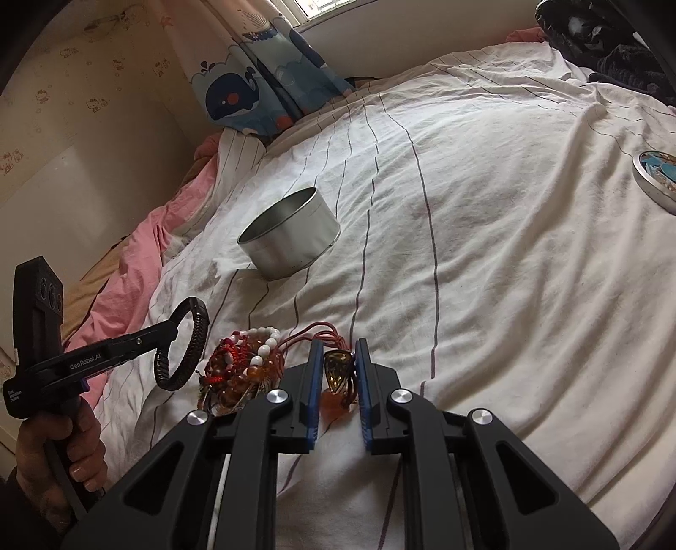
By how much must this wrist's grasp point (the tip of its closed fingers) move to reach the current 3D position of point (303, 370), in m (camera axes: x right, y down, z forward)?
(-0.015, -0.004, -0.034)

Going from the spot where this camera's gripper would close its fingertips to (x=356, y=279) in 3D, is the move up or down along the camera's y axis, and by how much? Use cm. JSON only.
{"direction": "up", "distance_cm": 4.0}

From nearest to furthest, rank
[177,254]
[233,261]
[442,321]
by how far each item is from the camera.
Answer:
[442,321] → [233,261] → [177,254]

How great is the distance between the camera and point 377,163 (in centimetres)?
31.3

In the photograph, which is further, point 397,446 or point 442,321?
point 442,321

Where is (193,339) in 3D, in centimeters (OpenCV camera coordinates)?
(-9.7, 3.7, 15.1)

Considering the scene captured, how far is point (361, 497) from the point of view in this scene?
3.01 inches

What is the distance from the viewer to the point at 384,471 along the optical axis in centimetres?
8.2

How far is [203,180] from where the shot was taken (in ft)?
2.17

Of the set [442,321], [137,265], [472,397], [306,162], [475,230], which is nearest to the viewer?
[472,397]

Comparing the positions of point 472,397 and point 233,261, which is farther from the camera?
point 233,261

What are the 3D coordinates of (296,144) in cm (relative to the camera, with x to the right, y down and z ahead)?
(-14.0, -45.3, 75.3)

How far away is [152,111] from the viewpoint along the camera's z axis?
0.85 m

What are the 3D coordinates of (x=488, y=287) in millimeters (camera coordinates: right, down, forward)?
(78, 1, 121)

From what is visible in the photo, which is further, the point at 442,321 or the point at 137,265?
the point at 137,265

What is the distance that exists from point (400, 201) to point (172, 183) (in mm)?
1196

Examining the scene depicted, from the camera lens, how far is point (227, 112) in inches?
32.20

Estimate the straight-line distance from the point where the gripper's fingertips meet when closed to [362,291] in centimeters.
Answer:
6.0

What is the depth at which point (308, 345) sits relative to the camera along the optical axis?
173mm

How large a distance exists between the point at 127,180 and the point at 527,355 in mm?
1273

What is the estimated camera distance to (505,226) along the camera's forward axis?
0.467ft

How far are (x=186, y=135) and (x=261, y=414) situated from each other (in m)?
1.51

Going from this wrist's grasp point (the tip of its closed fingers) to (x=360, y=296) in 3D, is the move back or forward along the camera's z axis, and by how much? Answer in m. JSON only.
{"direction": "forward", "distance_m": 0.046}

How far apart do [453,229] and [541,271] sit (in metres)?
0.07

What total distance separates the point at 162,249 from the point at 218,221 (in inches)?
6.51

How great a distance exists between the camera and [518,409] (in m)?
0.08

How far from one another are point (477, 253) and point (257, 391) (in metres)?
0.16
